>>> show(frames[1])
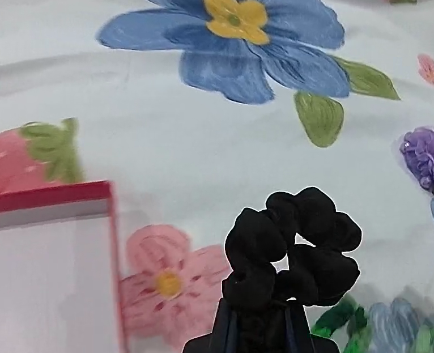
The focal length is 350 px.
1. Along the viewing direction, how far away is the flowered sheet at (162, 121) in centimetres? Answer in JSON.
{"answer_cm": 26.1}
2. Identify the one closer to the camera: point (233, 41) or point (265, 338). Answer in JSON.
{"answer": "point (265, 338)"}
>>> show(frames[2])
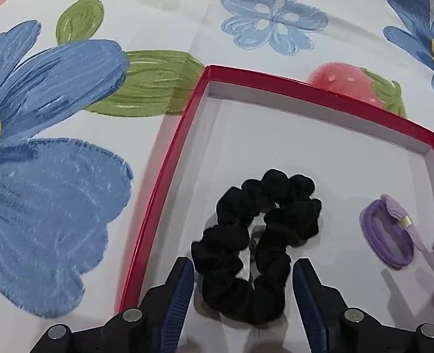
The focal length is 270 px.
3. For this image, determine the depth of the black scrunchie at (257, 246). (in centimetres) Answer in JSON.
{"answer_cm": 13.4}
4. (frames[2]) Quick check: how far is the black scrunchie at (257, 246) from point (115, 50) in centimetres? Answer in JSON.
{"answer_cm": 18.1}
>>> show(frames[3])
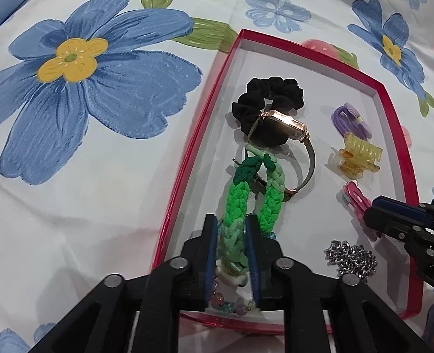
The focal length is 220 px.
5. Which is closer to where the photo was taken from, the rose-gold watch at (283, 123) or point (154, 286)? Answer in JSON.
{"answer": "point (154, 286)"}
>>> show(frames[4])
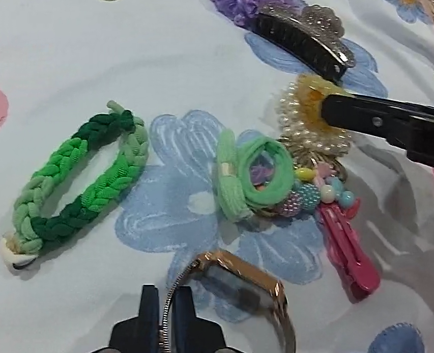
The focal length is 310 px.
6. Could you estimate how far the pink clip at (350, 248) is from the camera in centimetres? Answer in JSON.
{"answer_cm": 15.3}
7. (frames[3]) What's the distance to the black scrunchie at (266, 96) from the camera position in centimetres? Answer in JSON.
{"answer_cm": 18.4}
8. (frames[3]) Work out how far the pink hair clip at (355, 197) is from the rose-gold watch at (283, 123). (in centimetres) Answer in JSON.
{"answer_cm": 8.9}
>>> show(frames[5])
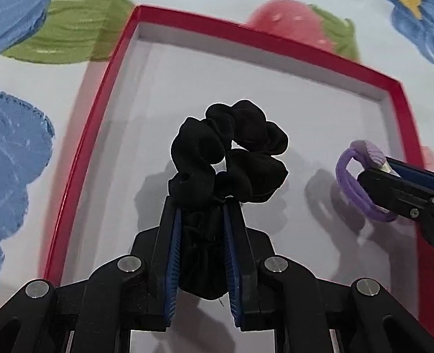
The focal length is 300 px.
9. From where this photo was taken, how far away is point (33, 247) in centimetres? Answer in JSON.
{"answer_cm": 11.9}
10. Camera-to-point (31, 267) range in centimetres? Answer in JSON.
{"answer_cm": 11.6}
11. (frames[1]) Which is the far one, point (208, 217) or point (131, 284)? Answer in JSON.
{"answer": "point (208, 217)"}
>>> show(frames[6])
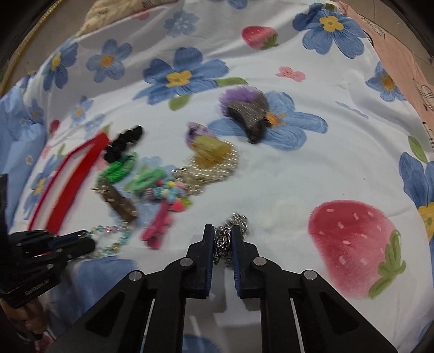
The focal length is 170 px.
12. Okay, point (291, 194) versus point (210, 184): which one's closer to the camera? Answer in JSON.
{"answer": "point (291, 194)"}
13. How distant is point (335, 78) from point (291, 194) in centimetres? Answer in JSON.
{"answer_cm": 40.9}
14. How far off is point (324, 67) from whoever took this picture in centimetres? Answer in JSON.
{"answer_cm": 30.5}
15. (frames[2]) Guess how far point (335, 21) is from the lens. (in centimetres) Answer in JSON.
{"answer_cm": 24.2}
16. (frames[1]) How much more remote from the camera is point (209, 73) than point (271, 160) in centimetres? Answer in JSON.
{"answer_cm": 4.6}
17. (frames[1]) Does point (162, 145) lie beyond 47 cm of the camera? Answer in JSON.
{"answer": false}
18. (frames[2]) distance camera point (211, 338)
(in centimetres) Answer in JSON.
{"answer_cm": 11.4}
